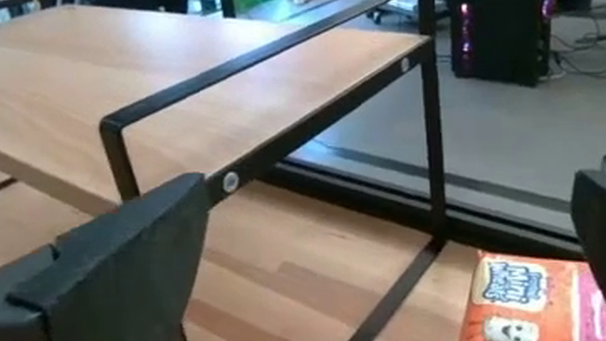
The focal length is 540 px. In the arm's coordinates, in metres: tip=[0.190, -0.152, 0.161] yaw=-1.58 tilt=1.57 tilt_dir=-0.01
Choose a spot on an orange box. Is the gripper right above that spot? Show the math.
Orange box: at (527, 326)
Where the gripper would land: below the image
Offset right in the image: about 0.033 m
Offset up in the image: about 0.018 m
Image right, in the arm's axes = (cos(yaw), sin(yaw)) = (cos(-1.58), sin(-1.58)) = (-0.009, -1.000)
Image up, in the arm's axes = (-sin(yaw), cos(yaw)) = (1.000, -0.009)
Move = offset right * image right + offset up * image up = 0.033 * (-0.009, -1.000) + 0.018 * (1.000, -0.009) = (0.018, -0.033) m
Target = tip + move = (0.190, -0.152) + (0.018, -0.033) = (0.208, -0.185) m
Distance to move = sqrt(0.018^2 + (-0.033)^2) = 0.038 m
Lined up (within 0.02 m)? 0.038 >= 0.02, so no
